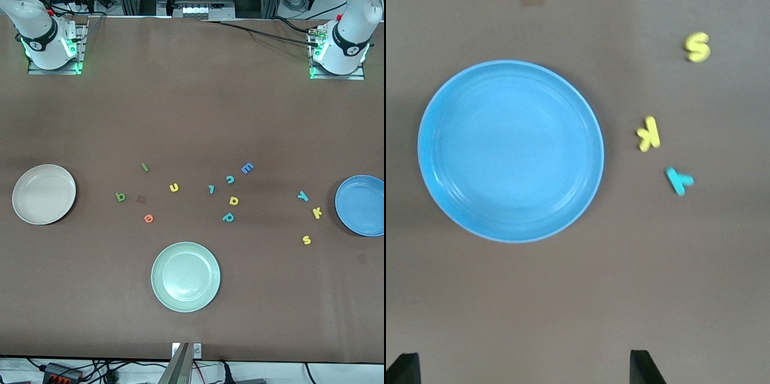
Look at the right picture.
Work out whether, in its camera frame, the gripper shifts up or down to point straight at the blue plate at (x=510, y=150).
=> Up in the wrist-cam view.
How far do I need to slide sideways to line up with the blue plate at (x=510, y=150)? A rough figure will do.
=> 32 mm to the left to line up with the blue plate at (x=510, y=150).
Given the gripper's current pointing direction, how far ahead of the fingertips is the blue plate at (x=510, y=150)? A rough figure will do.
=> Close to 241 mm.
